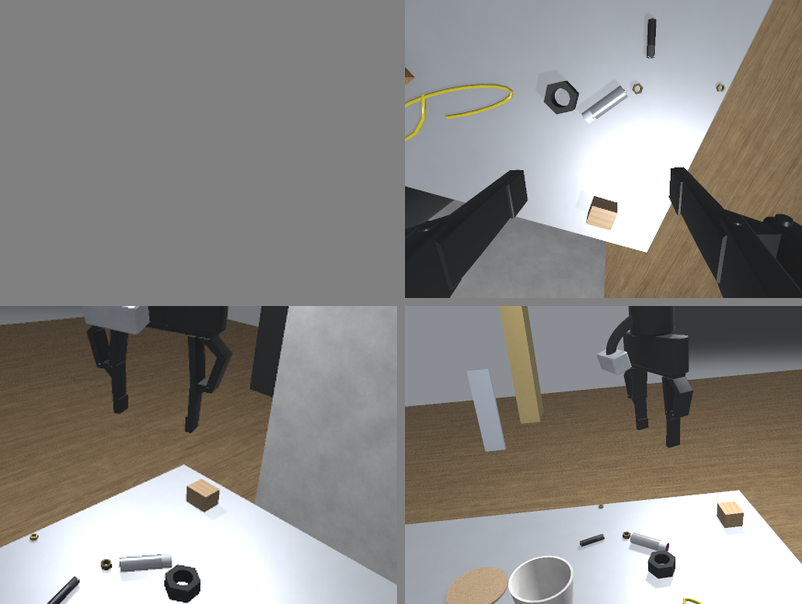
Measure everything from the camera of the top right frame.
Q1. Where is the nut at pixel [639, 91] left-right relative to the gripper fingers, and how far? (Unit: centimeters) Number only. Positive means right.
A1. 4.3

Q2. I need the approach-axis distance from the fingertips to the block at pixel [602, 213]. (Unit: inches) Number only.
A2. 6.8

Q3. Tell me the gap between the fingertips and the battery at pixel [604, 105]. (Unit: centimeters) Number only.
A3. 18.2

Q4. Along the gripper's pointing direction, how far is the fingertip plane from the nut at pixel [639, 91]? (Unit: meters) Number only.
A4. 0.191

